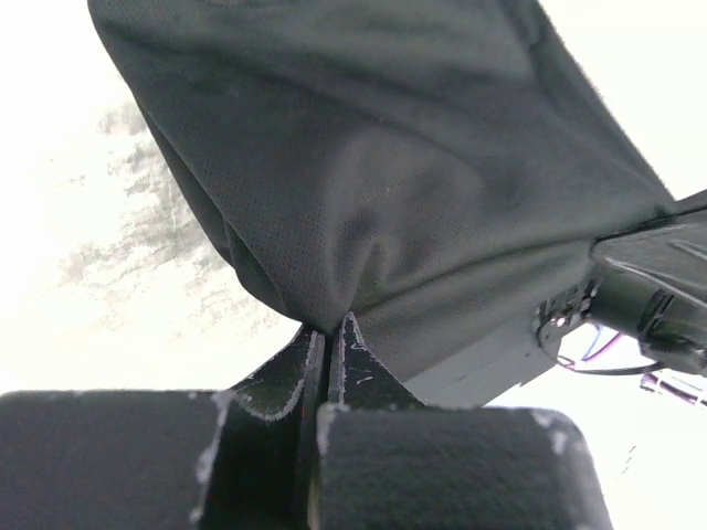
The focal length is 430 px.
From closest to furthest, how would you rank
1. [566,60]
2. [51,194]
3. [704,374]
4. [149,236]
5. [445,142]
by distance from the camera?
[51,194] < [149,236] < [445,142] < [566,60] < [704,374]

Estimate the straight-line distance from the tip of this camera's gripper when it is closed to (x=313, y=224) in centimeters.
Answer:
3.6

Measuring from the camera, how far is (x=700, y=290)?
0.713 ft

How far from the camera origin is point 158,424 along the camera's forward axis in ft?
0.106

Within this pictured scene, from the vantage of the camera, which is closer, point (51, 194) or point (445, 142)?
point (51, 194)

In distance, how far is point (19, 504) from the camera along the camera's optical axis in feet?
0.095

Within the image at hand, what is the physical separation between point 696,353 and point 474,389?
19.2cm

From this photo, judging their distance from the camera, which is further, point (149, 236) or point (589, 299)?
point (589, 299)

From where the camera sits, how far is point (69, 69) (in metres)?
0.165

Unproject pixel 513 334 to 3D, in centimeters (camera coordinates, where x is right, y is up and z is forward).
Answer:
(15.3, -6.3, 41.0)

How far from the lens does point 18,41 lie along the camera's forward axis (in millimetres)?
155

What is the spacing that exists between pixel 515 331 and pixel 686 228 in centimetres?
22.1

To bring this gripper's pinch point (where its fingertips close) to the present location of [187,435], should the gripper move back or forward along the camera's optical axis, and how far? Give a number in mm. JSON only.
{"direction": "back", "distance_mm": 117}

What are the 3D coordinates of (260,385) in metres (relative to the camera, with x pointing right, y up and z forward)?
(-0.017, -0.022, 0.082)

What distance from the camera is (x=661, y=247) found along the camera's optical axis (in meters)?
0.214

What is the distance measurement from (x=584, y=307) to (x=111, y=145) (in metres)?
0.460

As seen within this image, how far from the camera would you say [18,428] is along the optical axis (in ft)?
0.105

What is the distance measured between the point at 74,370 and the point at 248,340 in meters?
0.087

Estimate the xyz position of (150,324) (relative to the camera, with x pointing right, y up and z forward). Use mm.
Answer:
(-101, -28, 217)

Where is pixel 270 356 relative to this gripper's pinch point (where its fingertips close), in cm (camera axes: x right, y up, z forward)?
(-4.4, -3.7, 11.6)

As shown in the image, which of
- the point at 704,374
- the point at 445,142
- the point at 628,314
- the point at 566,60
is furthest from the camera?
the point at 628,314

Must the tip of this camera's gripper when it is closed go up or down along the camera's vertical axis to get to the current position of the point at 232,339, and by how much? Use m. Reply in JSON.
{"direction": "down", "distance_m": 0.023}

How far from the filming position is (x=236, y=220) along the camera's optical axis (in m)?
0.157

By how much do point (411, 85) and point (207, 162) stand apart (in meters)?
0.122

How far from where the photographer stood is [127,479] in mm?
30

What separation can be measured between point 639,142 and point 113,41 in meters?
0.484

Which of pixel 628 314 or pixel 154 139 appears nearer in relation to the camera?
pixel 154 139
